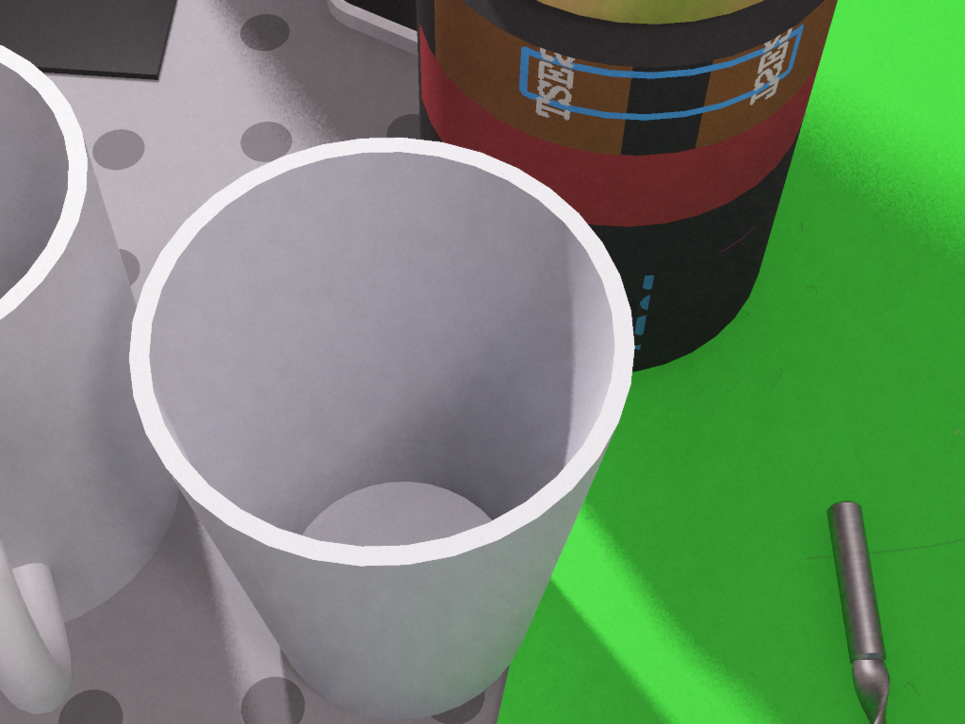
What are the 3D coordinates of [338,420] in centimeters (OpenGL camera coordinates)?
(-2.9, -1.2, -31.8)

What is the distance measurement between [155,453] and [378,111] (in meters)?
0.122

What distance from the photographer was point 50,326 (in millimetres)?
257

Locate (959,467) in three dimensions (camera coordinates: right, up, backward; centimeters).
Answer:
(10.5, -2.3, -34.9)

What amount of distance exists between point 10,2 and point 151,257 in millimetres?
92

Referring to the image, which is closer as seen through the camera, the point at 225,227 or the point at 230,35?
the point at 225,227

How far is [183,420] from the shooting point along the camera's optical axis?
258 millimetres

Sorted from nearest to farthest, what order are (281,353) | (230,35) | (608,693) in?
1. (281,353)
2. (608,693)
3. (230,35)

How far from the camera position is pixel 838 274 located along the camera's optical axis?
37.5cm

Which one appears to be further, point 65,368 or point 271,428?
point 271,428

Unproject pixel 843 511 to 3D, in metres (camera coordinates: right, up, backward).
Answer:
(0.076, -0.032, -0.335)

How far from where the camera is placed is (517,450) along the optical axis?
0.309 meters

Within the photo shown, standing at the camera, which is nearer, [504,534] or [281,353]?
[504,534]

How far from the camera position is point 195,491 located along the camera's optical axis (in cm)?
23.0

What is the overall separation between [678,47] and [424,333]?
0.073 metres

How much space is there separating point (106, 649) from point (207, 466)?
0.250 feet

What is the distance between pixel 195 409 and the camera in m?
0.267

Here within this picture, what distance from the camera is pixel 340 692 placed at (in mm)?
305

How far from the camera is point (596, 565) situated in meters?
0.336

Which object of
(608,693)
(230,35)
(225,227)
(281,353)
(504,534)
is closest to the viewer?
(504,534)

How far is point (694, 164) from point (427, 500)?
95mm

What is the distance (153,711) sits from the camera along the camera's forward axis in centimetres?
32.1

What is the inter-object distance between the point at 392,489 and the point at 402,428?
20 millimetres
